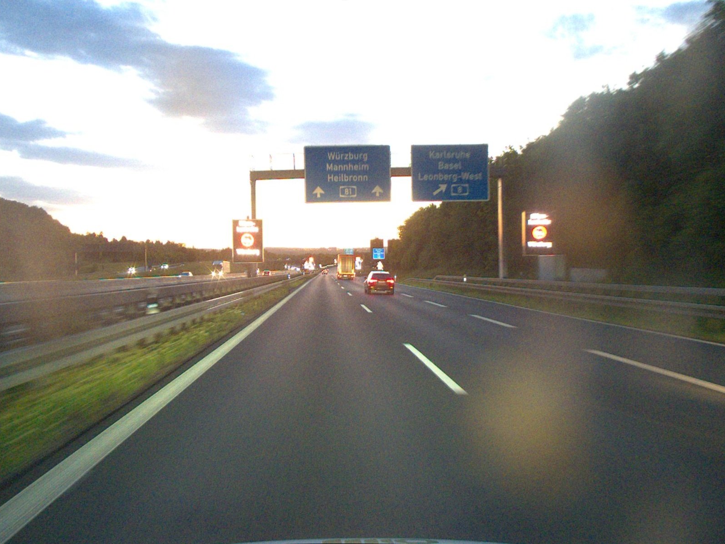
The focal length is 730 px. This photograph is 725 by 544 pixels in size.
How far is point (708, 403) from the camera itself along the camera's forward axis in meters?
9.01

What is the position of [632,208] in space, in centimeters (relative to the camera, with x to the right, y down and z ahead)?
(1305, -294, 3578)

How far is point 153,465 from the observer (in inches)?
233

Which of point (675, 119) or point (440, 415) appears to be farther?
point (675, 119)

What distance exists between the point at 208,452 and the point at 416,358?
7014 millimetres

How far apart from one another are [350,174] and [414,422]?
1565 inches

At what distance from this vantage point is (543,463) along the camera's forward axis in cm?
597

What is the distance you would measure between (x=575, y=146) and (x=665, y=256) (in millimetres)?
18356

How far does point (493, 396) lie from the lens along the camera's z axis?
30.2 feet

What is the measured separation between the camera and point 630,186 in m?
36.4

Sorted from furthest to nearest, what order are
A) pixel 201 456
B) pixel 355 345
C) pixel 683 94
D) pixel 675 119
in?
pixel 675 119 → pixel 683 94 → pixel 355 345 → pixel 201 456

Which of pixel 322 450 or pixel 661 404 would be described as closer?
pixel 322 450

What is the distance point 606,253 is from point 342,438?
38.9 metres

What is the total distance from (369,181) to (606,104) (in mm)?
18225

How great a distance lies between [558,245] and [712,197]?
58.1 ft

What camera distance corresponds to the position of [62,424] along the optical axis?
7.09 metres

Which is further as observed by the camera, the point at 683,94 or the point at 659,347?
the point at 683,94

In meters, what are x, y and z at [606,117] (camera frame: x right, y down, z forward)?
(14.21, -8.61, 43.03)

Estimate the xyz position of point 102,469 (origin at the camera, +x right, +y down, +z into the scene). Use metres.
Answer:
(-2.00, 1.44, 5.57)

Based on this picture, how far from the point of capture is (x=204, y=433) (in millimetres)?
6847

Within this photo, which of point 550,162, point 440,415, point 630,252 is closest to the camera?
point 440,415

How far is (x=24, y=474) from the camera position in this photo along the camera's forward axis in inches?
231

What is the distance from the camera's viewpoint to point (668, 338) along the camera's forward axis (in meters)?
17.7
